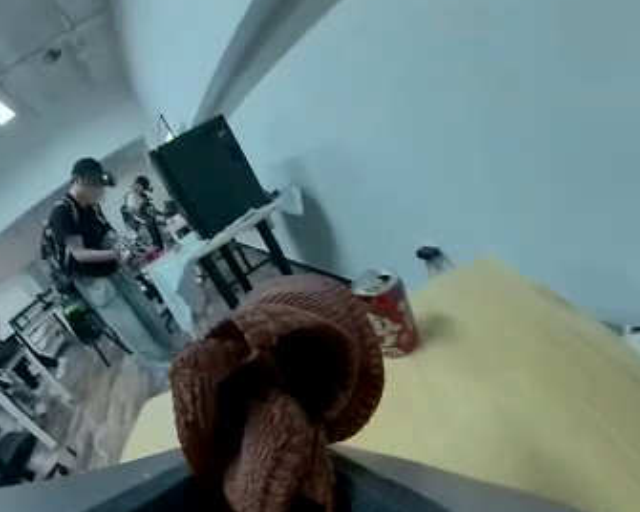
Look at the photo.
Need depth of the spot at column 530, row 371 from the camera. No need to be exact.
223 mm.

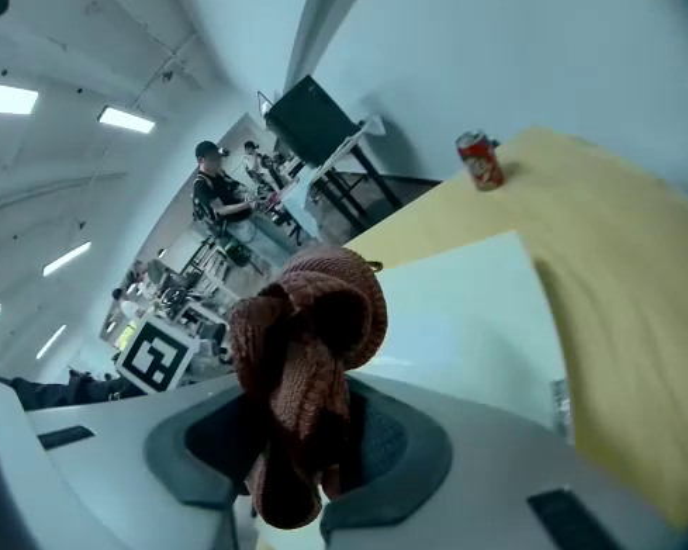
Need depth of the rust-brown knitted cloth near column 308, row 345 from the camera. No need to be exact.
75 mm.

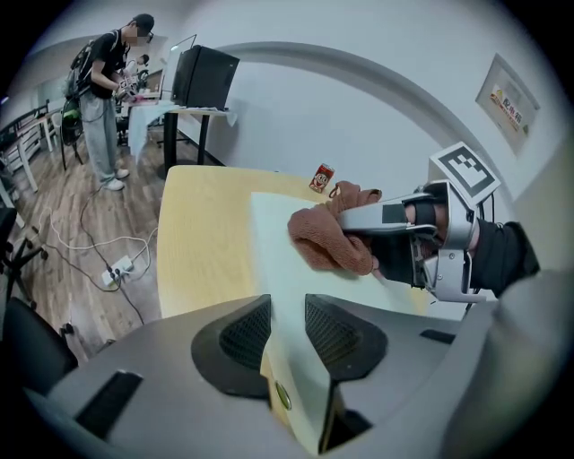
Need depth of the board near column 273, row 243 from the camera. No need to be exact.
146 mm.

